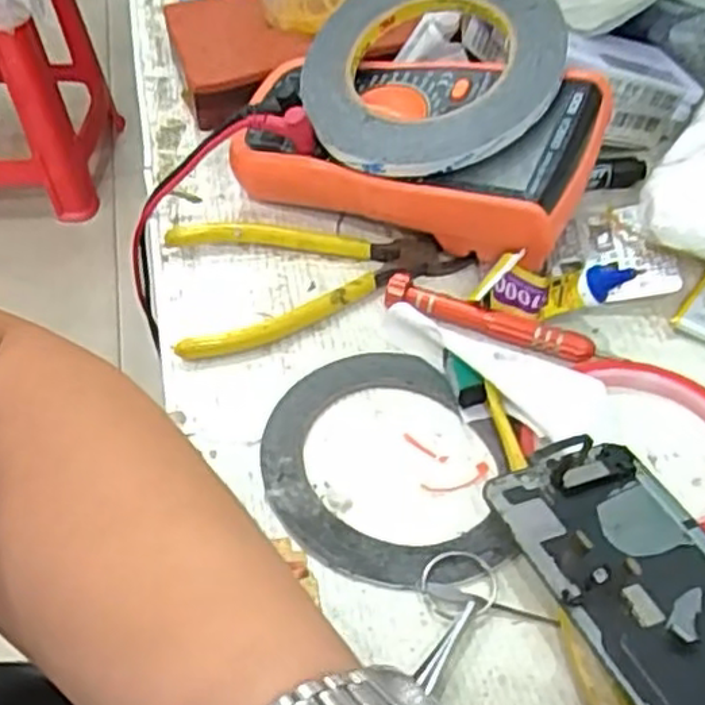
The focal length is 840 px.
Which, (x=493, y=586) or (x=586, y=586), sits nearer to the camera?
(x=586, y=586)

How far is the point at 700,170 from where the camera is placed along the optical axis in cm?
41.4

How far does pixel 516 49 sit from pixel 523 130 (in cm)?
4.7

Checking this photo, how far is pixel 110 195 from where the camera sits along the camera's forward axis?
196.4 cm

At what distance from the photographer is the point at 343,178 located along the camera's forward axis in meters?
0.43

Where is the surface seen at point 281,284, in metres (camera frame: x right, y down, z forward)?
(-0.037, -0.033, 0.438)

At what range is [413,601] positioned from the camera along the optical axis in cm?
31.1

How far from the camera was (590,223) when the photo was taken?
0.45 m

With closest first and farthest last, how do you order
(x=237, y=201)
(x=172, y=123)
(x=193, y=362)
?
(x=193, y=362)
(x=237, y=201)
(x=172, y=123)

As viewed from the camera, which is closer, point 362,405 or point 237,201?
point 362,405

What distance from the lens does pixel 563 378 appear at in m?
0.37

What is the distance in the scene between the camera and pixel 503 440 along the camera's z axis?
0.36 m

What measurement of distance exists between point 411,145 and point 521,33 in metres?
0.08

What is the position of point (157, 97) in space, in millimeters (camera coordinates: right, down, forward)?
(-127, -161, 556)

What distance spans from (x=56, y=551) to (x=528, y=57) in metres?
0.31

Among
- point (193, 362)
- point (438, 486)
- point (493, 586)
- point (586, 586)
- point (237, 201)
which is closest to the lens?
point (586, 586)

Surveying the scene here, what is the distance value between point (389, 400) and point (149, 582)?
6.79 inches

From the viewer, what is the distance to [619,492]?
327mm

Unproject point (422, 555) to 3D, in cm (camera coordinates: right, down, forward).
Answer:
(2.7, 8.0, 32.0)

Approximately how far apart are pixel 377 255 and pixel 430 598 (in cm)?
19.2

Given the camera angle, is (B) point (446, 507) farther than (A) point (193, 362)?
No

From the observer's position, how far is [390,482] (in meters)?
0.35

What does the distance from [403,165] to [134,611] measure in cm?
25.5
